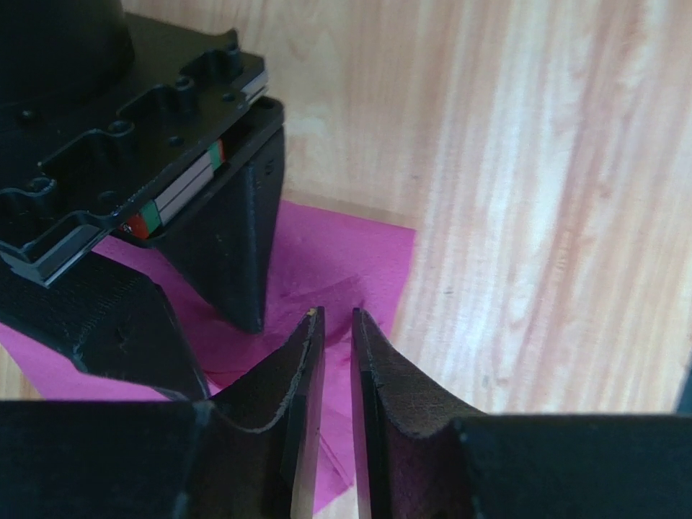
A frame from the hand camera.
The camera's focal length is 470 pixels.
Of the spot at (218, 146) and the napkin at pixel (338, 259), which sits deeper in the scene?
napkin at pixel (338, 259)
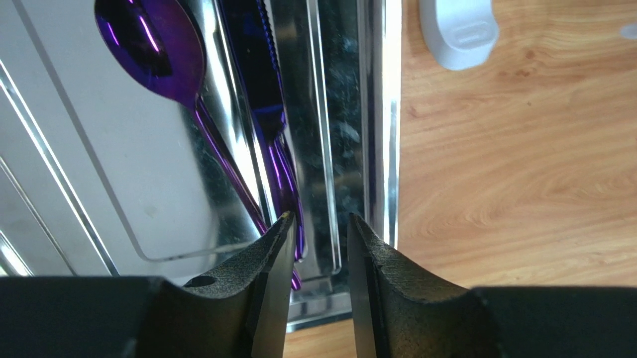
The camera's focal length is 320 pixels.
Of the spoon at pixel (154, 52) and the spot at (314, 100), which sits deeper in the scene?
spot at (314, 100)
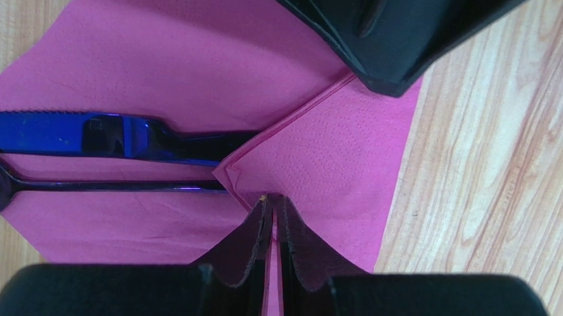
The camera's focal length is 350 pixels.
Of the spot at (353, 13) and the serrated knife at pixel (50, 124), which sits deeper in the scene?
serrated knife at pixel (50, 124)
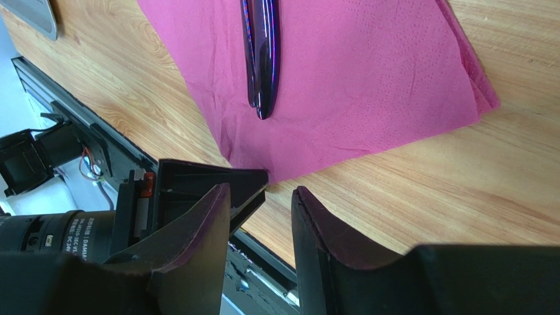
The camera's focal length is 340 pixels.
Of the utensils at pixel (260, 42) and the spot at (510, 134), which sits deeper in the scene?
utensils at pixel (260, 42)
